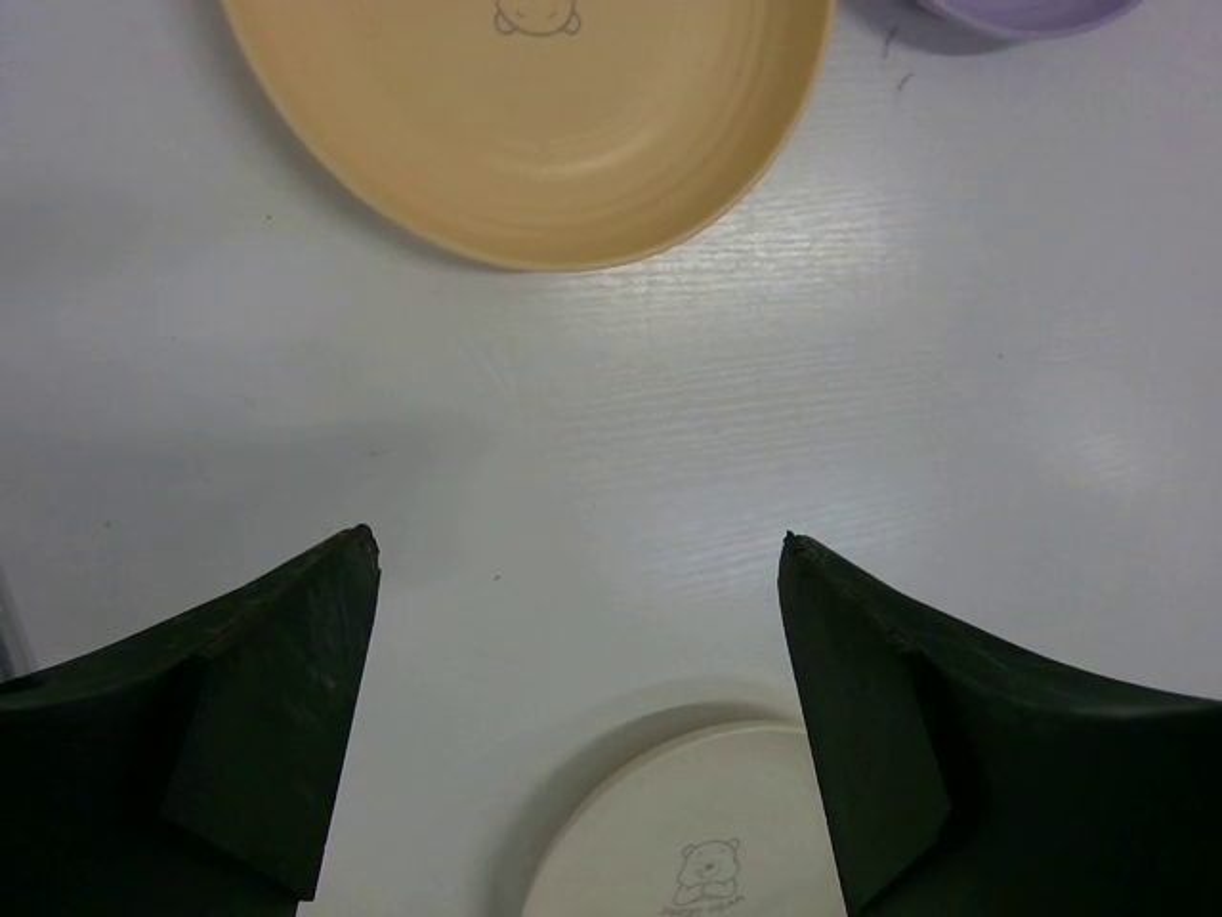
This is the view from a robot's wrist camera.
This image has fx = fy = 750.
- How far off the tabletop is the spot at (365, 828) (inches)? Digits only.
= 0.0
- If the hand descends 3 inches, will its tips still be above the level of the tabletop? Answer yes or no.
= Yes
